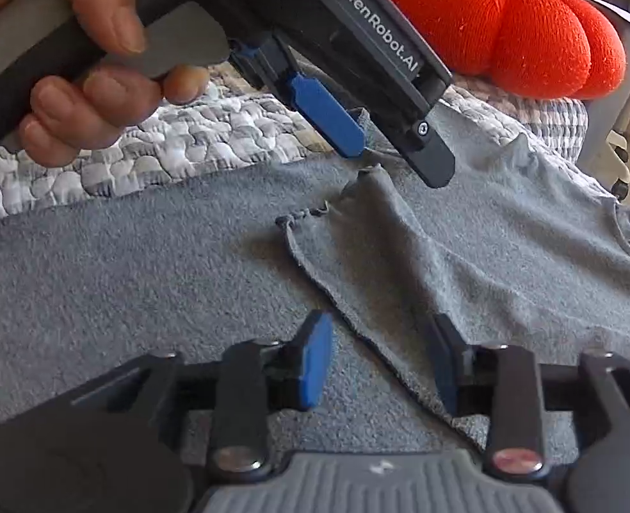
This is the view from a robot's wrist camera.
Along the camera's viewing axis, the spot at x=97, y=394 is 7.8cm out.
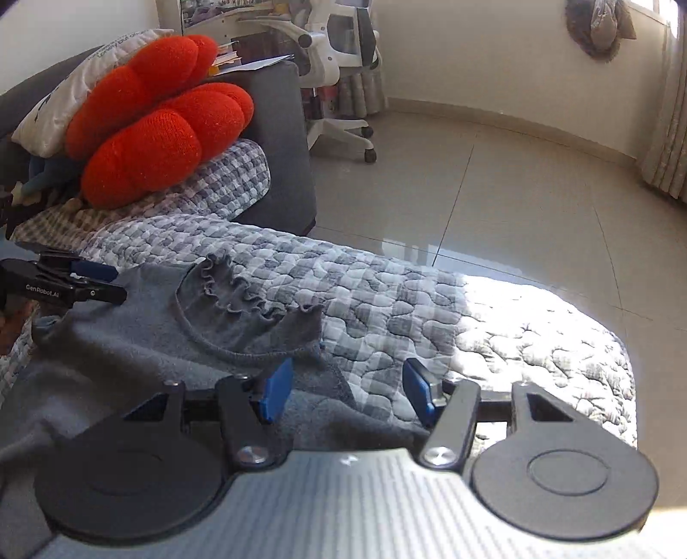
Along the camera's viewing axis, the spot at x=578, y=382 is 17.6cm out.
